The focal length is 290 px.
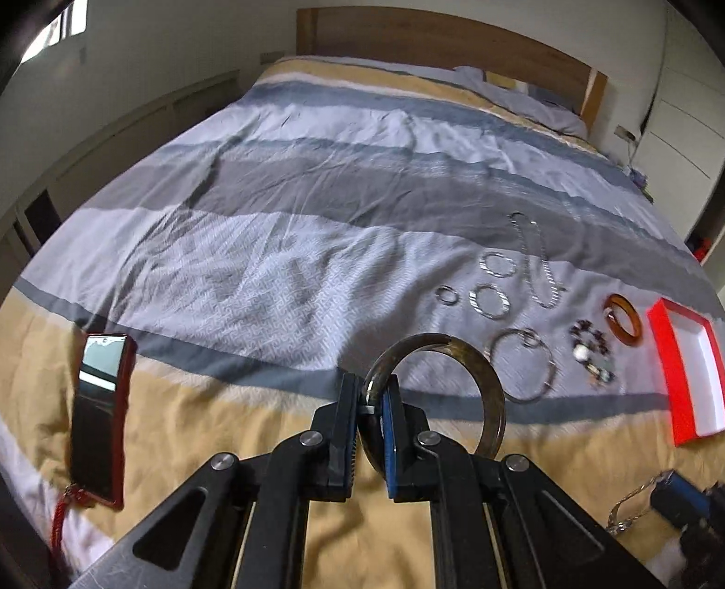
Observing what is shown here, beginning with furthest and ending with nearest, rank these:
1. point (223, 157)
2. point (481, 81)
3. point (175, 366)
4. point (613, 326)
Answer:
point (481, 81) → point (223, 157) → point (613, 326) → point (175, 366)

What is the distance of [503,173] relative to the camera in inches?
18.37

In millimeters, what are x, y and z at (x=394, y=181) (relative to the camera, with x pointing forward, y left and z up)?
(392, -46, 164)

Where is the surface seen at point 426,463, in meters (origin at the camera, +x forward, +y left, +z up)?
(0.069, -0.018, -0.048)

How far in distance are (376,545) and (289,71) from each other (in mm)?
1453

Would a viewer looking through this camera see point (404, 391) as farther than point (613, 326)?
No

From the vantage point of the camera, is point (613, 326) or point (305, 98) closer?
point (613, 326)

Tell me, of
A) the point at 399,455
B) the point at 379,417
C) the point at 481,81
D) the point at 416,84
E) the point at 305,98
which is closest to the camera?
the point at 399,455

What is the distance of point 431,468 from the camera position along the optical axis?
0.068 metres

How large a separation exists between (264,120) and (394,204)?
502 mm

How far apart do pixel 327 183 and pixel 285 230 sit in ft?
0.379

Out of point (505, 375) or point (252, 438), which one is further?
point (505, 375)

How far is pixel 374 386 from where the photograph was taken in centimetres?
10.9

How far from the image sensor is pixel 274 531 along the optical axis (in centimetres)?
4.1

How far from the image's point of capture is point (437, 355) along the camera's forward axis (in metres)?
0.216

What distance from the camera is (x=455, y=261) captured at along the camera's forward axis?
0.287m

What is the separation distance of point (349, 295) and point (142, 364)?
199mm

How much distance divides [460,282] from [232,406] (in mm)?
227

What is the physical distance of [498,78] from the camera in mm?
1105

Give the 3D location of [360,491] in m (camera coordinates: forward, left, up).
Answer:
(0.146, 0.002, -0.121)

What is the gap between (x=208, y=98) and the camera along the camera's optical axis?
48.64 inches

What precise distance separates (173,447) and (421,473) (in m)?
0.186

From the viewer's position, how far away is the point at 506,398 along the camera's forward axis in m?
0.194
